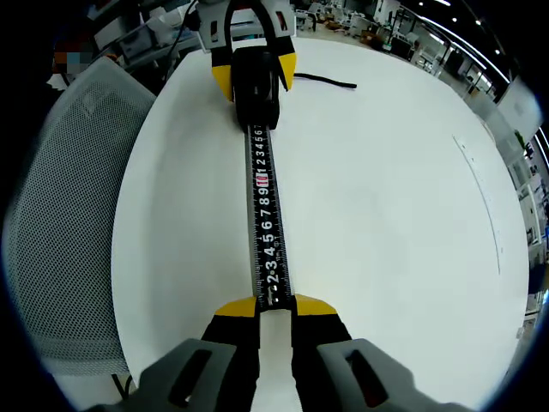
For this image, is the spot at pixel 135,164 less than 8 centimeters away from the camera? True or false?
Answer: false
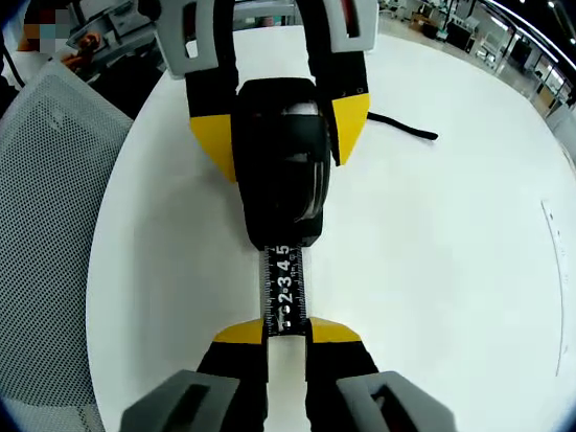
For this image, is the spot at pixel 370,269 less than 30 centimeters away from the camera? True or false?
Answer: true
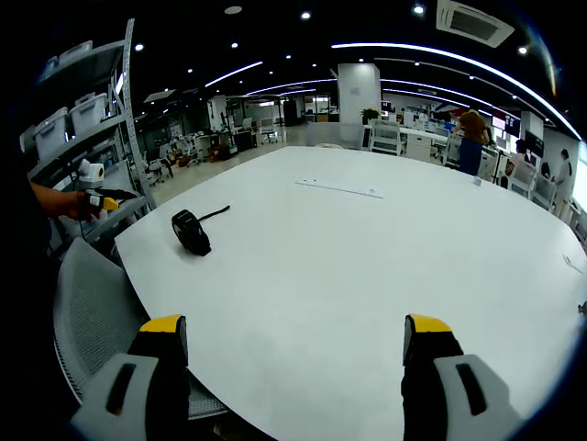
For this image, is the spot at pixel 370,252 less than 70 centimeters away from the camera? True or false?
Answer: true
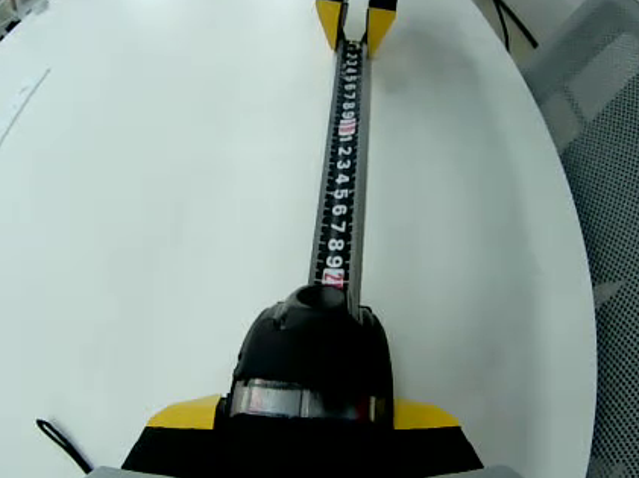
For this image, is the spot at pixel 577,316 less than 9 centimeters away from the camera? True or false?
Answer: false
